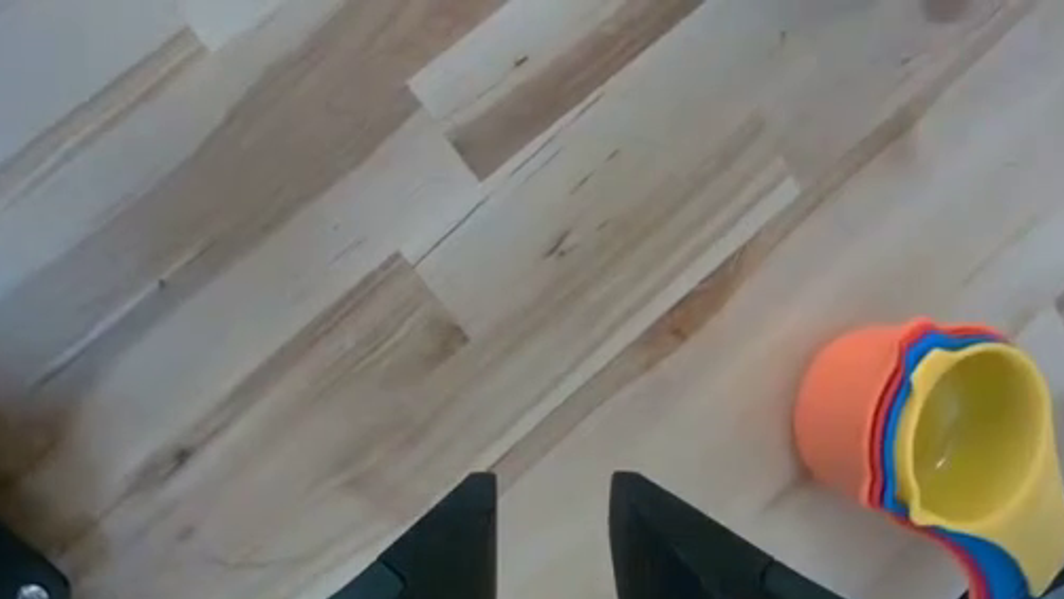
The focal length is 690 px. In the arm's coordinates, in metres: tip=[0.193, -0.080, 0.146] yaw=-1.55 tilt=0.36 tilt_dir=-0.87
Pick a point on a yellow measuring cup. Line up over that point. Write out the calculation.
Yellow measuring cup: pixel (976, 456)
Going straight down, the gripper lands at: (410, 386)
Gap right in the picture ≈ 0.230 m
Gap up in the picture ≈ -0.032 m
Picture right, in the arm's axes = (cos(yaw), sin(yaw)) = (cos(-1.55), sin(-1.55)) = (0.021, -1.000)
Picture up, in the arm's axes = (-sin(yaw), cos(yaw)) = (1.000, 0.021)
Move = gap right × picture right + gap up × picture up = 0.230 × (0.021, -1.000) + (-0.032) × (1.000, 0.021) = (-0.027, -0.231) m
New position = tip + move = (0.193, -0.080) + (-0.027, -0.231) = (0.166, -0.311) m
Distance to move = √((-0.027)² + (-0.231)²) = 0.233 m
Lined up before the move (within 0.02 m)? 0.233 ≥ 0.02, so no
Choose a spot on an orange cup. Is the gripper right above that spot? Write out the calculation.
Orange cup: pixel (845, 382)
Going straight down, the gripper lands at: (410, 386)
Gap right in the picture ≈ 0.173 m
Gap up in the picture ≈ -0.001 m
Picture right, in the arm's axes = (cos(yaw), sin(yaw)) = (cos(-1.55), sin(-1.55)) = (0.021, -1.000)
Picture up, in the arm's axes = (-sin(yaw), cos(yaw)) = (1.000, 0.021)
Move = gap right × picture right + gap up × picture up = 0.173 × (0.021, -1.000) + (-0.001) × (1.000, 0.021) = (0.003, -0.173) m
New position = tip + move = (0.193, -0.080) + (0.003, -0.173) = (0.196, -0.253) m
Distance to move = √(0.003² + (-0.173)²) = 0.173 m
Lined up (within 0.02 m)? 0.173 ≥ 0.02, so no
